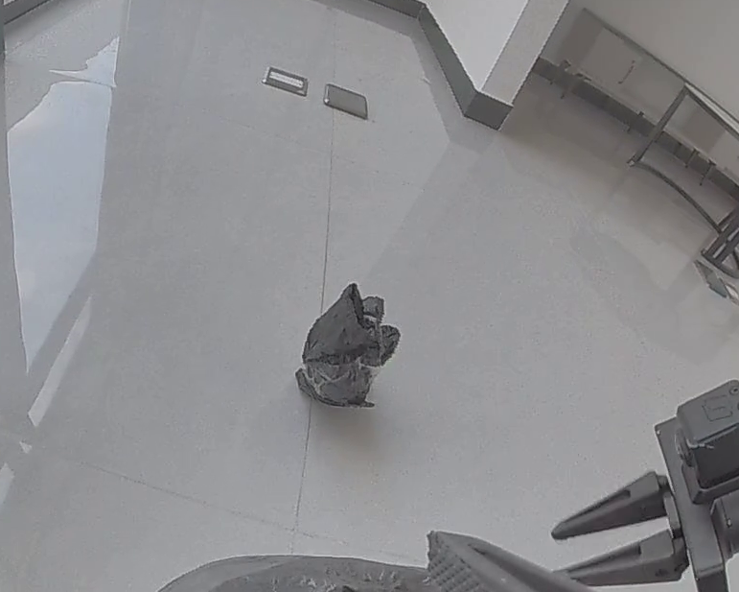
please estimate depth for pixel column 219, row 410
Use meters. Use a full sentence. In this image, the depth of pixel column 219, row 410 is roughly 0.555 m.
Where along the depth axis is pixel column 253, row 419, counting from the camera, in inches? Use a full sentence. Along the camera's viewing axis, pixel column 253, row 419 is 22.4 in out.
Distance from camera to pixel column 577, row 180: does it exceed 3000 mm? no
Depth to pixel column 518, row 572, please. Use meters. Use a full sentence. Measured from the camera, pixel column 518, row 572 is 0.084 m away.
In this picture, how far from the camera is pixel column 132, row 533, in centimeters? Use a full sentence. Seen from the camera, pixel column 132, row 533 lies at a depth of 41.6 cm.
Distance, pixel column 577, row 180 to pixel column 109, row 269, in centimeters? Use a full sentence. Pixel column 577, row 180 and pixel column 109, row 269 are 154.6 cm apart.
